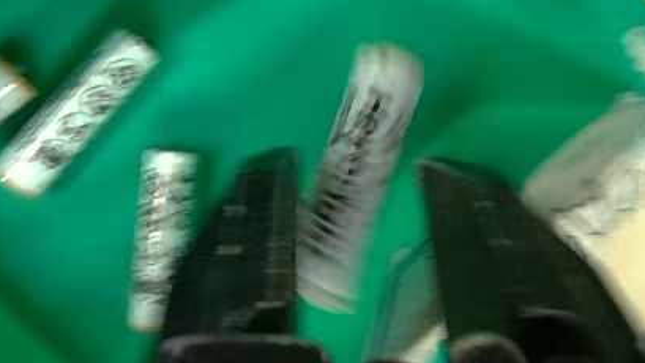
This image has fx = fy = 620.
Okay, and how long is the battery near (65, 123)?
a) 1.8 inches
b) 2.9 inches
a

Tell me how wide the battery near (65, 123) is. Measure in inches.
0.5 inches

Please tell me the depth of the battery near (65, 123) as seen from the camera.
a) 5.7 inches
b) 11.6 inches
a

